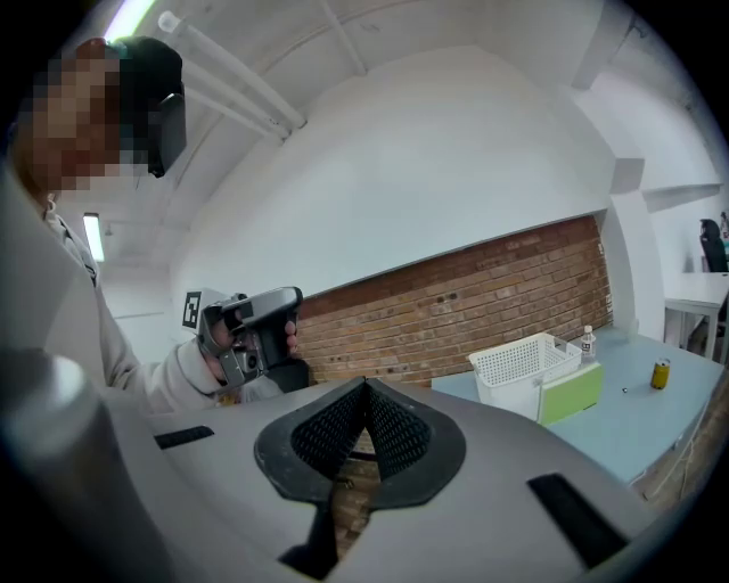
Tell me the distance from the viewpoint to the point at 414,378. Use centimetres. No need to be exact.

92

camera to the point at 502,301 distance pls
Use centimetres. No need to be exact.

73

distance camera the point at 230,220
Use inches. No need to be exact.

51

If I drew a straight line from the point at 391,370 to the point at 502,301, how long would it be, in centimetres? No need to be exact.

72

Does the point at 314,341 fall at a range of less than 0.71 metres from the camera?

nope

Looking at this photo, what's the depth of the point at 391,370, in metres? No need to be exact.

0.97

